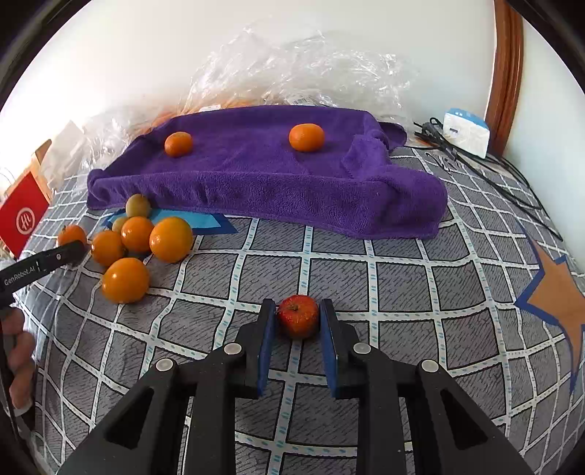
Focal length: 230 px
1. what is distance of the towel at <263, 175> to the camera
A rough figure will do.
15 centimetres.
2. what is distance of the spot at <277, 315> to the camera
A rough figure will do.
11 centimetres.
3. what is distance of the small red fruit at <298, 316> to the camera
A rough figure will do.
11 centimetres.
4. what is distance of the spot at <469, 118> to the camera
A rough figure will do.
25 centimetres.
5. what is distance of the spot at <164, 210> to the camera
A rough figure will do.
19 centimetres.
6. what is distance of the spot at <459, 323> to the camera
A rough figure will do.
11 centimetres.
